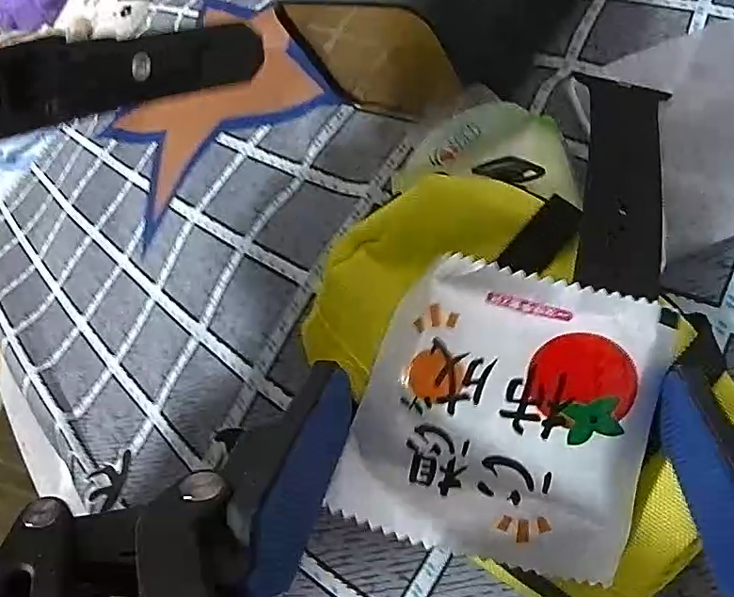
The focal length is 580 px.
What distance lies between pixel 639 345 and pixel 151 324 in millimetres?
206

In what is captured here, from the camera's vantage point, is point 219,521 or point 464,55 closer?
point 219,521

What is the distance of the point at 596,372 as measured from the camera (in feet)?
0.36

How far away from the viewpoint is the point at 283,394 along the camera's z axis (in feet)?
0.64

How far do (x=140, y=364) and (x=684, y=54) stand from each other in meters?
0.25

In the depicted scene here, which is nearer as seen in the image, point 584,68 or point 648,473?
point 648,473

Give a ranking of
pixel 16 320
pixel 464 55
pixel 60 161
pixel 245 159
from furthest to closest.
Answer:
pixel 60 161 > pixel 16 320 > pixel 245 159 > pixel 464 55

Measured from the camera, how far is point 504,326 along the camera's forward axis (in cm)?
11.8

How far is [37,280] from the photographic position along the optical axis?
1.036 ft

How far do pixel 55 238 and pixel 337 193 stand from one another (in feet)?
0.70

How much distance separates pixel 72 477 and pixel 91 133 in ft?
0.77

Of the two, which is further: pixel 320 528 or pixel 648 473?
pixel 320 528

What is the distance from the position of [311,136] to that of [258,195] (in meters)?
0.03

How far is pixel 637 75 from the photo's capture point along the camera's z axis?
16.9 cm

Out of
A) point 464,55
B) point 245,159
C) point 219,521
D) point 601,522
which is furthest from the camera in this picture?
point 245,159

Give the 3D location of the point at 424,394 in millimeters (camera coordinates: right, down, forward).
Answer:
(12, 20, 120)

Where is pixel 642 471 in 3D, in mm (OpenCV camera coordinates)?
(54, 37, 106)

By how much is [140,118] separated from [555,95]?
0.858 ft

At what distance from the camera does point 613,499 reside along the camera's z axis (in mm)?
103

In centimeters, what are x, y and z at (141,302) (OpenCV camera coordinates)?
(-10.6, 0.4, 25.7)

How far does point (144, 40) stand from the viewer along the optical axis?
0.13 m

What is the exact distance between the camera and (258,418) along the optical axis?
19.6 cm

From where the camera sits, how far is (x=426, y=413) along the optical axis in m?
0.12
